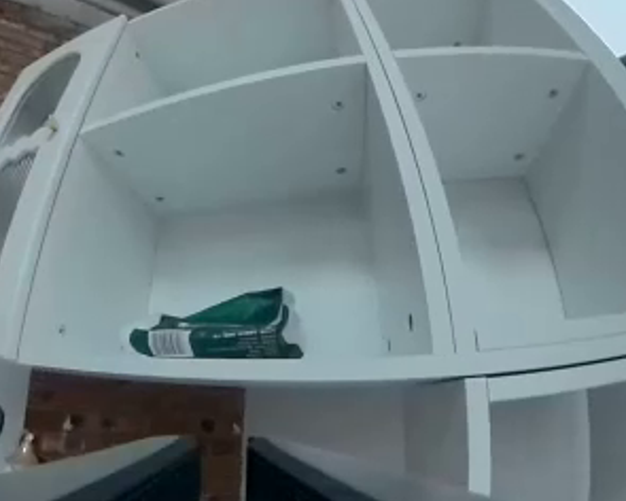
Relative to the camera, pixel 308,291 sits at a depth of 0.482 metres.
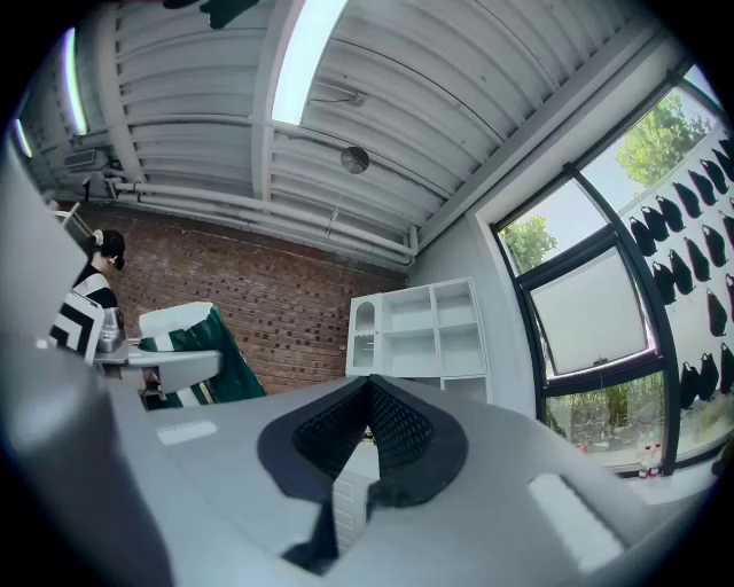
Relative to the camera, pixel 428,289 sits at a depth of 1.264 metres.
